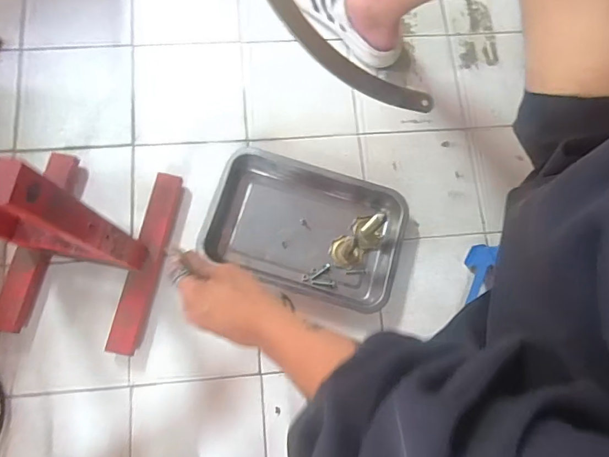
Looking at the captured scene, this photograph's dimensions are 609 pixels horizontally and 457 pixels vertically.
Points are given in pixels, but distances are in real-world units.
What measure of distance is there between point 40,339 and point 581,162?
28.67 inches

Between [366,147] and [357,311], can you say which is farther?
[366,147]

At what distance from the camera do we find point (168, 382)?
701 mm

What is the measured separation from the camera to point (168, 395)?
2.322 feet

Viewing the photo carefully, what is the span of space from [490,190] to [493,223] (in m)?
0.062

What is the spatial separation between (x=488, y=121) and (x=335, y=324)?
48.9 centimetres

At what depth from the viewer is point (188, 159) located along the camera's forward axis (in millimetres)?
791

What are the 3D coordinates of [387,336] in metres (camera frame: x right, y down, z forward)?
(0.053, 0.069, 0.280)

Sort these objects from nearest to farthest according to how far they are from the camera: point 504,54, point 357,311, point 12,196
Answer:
1. point 12,196
2. point 357,311
3. point 504,54

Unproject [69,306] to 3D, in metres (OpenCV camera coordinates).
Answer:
(-0.370, 0.123, 0.694)

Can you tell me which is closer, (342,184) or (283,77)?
(342,184)

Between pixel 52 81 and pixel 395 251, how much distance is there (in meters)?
0.706

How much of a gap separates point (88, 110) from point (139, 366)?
0.478m

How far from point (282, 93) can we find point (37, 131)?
0.470 meters

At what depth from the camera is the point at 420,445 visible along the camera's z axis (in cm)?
19.9

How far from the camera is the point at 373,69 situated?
857 mm

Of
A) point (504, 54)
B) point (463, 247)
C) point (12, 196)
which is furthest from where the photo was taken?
point (504, 54)

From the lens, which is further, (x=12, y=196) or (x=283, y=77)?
(x=283, y=77)

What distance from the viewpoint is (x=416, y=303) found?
728 millimetres

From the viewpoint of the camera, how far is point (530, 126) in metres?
0.436

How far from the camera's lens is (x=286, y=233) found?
0.768m

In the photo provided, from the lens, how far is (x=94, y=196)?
0.767m

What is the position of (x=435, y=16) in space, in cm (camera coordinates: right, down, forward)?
(26.6, -42.9, 89.6)
